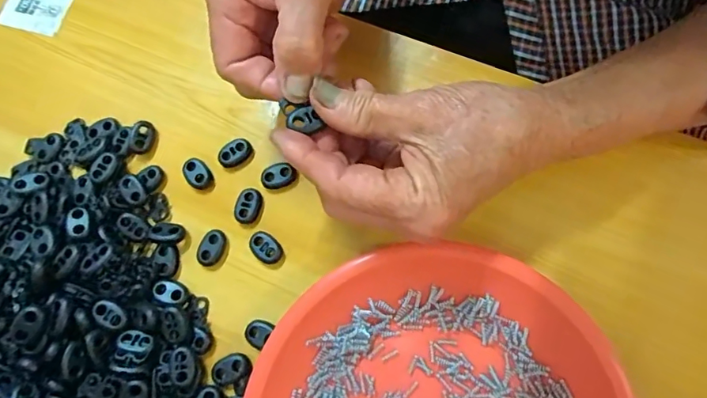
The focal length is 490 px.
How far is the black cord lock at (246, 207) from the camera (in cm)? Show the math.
Edge pixels: (248, 188), (248, 225)
Physical span ≈ 2.3 cm
Span in the image = 225 - 188 = 37 px
Distance from the camera = focal length * physical span / span in the image = 490 * 2.3 / 37 = 30.5 cm
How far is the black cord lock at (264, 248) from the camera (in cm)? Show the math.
Edge pixels: (252, 234), (280, 262)
Physical span ≈ 2.4 cm
Span in the image = sqrt((280 - 252)^2 + (262 - 234)^2) = 40 px
Distance from the camera = focal length * physical span / span in the image = 490 * 2.4 / 40 = 29.4 cm
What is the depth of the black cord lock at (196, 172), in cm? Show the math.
Edge pixels: (186, 160), (209, 189)
Physical span ≈ 2.4 cm
Span in the image = sqrt((209 - 186)^2 + (189 - 160)^2) = 37 px
Distance from the camera = focal length * physical span / span in the image = 490 * 2.4 / 37 = 31.8 cm
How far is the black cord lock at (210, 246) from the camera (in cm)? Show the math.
Edge pixels: (212, 229), (212, 268)
Physical span ≈ 2.3 cm
Span in the image = 268 - 229 = 39 px
Distance from the camera = focal length * physical span / span in the image = 490 * 2.3 / 39 = 28.9 cm
